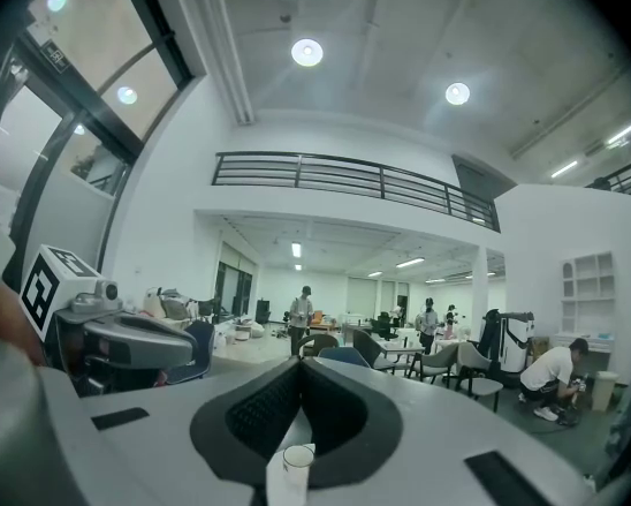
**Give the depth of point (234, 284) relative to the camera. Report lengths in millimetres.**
around 5596 mm

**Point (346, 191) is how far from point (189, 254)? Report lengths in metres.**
around 3.216 m

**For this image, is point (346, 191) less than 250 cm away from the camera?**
no

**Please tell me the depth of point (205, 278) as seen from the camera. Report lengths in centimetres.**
around 337.4 cm

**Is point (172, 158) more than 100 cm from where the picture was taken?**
yes

